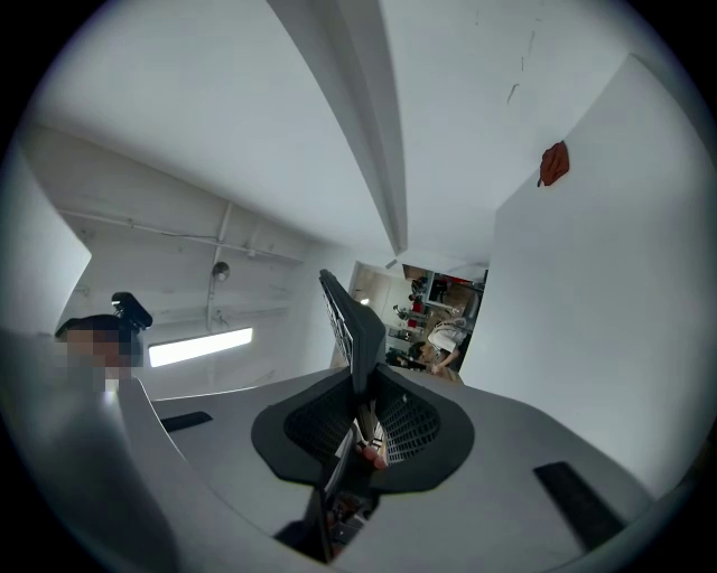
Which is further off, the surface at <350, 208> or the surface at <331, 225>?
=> the surface at <331, 225>
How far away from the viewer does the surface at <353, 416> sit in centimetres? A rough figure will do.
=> 10 centimeters
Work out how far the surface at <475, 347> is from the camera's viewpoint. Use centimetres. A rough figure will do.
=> 74 centimeters
